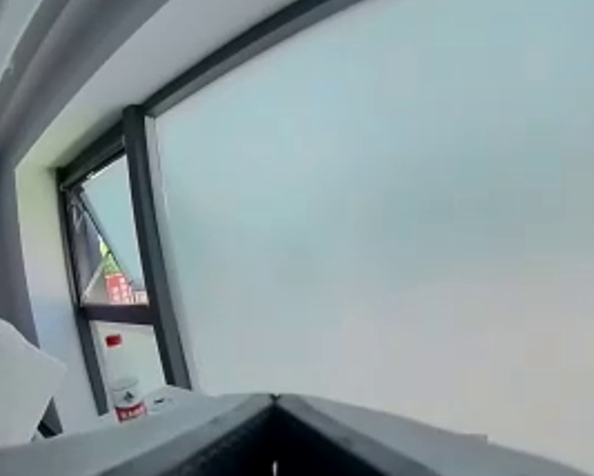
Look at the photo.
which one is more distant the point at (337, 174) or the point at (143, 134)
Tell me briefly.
The farther one is the point at (143, 134).
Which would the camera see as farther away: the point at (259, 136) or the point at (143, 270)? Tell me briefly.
The point at (143, 270), it's more distant.
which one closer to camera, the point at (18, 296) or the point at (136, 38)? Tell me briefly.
That would be the point at (136, 38).
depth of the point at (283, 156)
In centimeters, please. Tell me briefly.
I'd estimate 101 centimetres.
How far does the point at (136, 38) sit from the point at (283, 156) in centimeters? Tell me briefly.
It comes to 57 centimetres.
